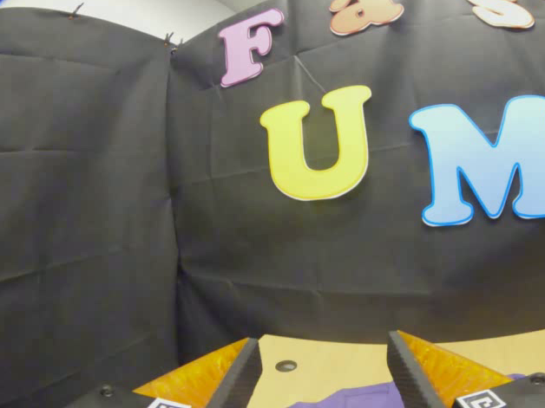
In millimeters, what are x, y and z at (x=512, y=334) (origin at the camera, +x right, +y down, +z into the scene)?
(629, 406, 453)

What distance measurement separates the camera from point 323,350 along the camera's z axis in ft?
2.262

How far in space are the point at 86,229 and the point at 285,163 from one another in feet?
2.491

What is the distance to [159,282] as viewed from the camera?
1.060 metres

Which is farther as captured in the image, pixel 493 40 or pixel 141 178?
pixel 141 178

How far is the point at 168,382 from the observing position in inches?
3.50

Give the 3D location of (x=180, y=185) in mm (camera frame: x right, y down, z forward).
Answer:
(-394, -89, 1133)

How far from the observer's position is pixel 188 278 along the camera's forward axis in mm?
1073

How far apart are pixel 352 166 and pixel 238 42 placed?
85.9 cm

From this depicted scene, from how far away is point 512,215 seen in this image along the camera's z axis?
18.43 inches

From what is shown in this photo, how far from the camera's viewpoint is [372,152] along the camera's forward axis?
0.682 m

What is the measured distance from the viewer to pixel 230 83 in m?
1.006

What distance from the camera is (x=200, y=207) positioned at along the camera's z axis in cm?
105.3

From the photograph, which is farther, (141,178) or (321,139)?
(141,178)

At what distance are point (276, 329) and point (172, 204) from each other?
0.729 metres

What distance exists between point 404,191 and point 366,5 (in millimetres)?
783
